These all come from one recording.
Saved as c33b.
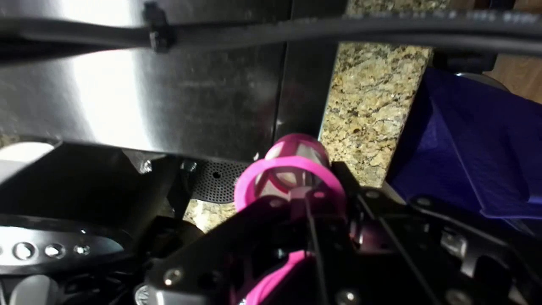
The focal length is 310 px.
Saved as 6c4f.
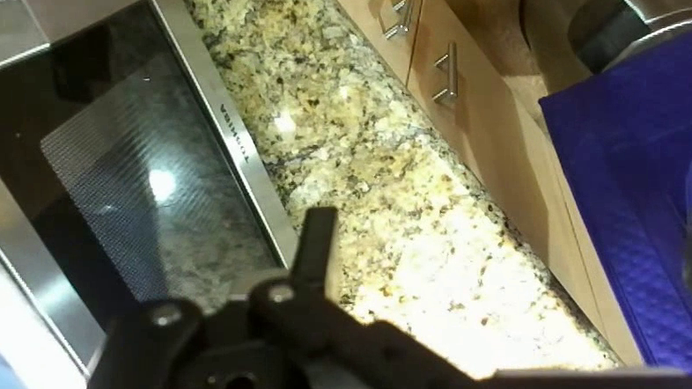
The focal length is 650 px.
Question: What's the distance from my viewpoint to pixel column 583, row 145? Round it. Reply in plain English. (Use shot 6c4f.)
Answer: The range from the camera to pixel column 583, row 145 is 63 cm.

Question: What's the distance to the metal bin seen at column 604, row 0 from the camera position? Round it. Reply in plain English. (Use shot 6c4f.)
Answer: The scene depth at the metal bin seen at column 604, row 0 is 73 cm.

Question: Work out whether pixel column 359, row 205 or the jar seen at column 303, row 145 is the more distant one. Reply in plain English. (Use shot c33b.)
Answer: Between pixel column 359, row 205 and the jar seen at column 303, row 145, the one lying at greater depth is the jar seen at column 303, row 145.

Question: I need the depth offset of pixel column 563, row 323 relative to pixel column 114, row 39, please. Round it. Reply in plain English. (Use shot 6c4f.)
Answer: Pixel column 563, row 323 is more remote from the camera than pixel column 114, row 39 by 22 cm.

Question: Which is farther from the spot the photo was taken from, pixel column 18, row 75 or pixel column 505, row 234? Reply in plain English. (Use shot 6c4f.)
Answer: Of the two, pixel column 18, row 75 and pixel column 505, row 234, the farther is pixel column 505, row 234.

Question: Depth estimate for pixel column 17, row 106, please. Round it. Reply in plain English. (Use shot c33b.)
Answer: The z-distance from the camera to pixel column 17, row 106 is 21 cm.

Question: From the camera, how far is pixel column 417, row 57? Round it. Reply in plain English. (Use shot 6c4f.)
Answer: Along the camera's viewing axis, pixel column 417, row 57 is 79 cm out.

